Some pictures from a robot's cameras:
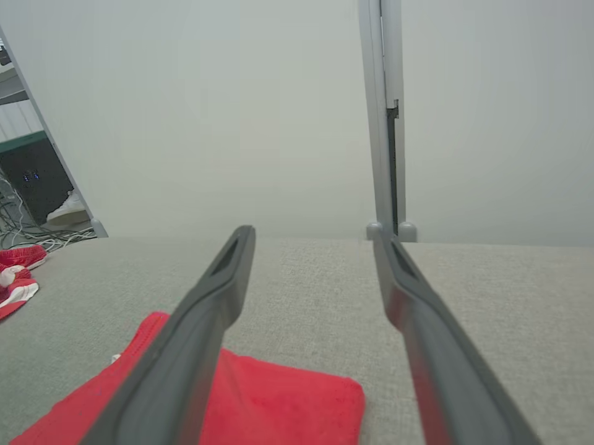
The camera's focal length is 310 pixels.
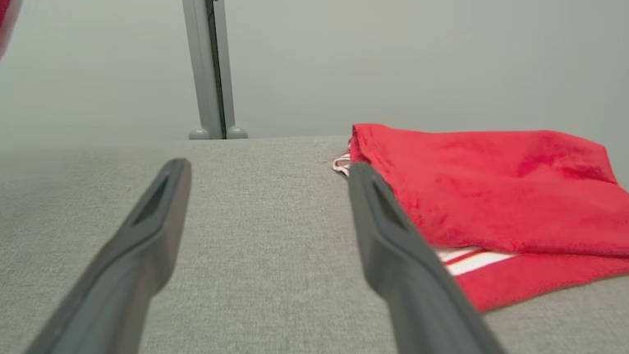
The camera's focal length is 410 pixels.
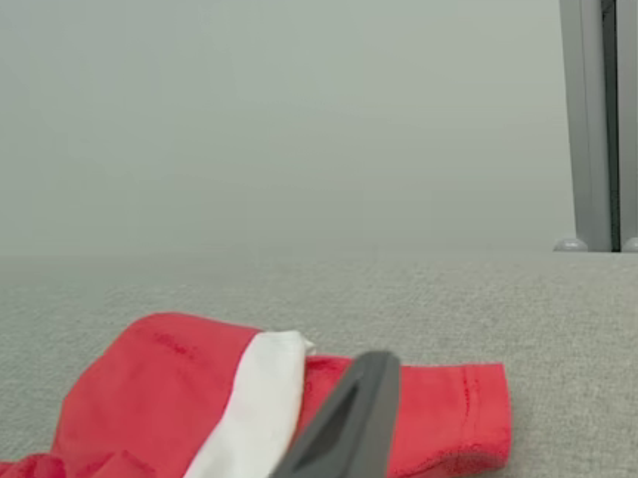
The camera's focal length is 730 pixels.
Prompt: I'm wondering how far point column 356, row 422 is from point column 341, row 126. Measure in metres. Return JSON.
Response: {"value_m": 0.689}

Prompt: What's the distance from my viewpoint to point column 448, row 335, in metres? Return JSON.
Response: {"value_m": 0.341}

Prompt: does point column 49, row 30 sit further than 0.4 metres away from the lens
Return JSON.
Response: {"value": true}

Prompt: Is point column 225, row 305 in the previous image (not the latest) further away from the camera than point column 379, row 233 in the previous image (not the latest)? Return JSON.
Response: {"value": true}

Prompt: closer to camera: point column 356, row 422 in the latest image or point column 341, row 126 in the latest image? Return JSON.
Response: {"value": "point column 356, row 422 in the latest image"}

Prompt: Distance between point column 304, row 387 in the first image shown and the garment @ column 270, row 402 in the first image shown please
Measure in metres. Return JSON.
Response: {"value_m": 0.023}

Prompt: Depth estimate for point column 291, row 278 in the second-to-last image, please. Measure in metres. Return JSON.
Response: {"value_m": 0.256}

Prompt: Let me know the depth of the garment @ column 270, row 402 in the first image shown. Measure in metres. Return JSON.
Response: {"value_m": 0.183}

